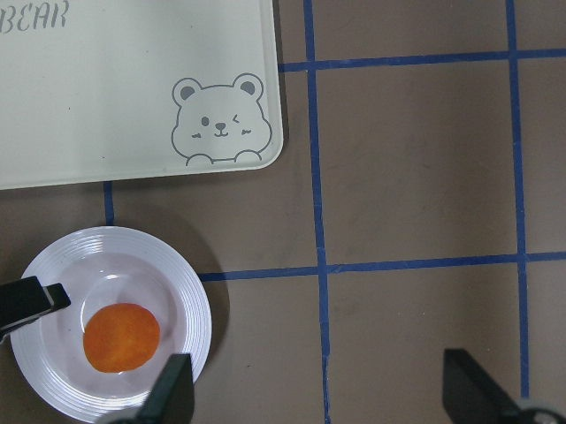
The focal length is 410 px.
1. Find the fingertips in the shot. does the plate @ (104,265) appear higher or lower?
higher
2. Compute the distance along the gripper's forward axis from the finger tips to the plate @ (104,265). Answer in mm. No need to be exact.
306
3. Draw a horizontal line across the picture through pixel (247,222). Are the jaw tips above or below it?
below
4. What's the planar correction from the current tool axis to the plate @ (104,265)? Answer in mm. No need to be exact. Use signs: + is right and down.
[-219, 31]
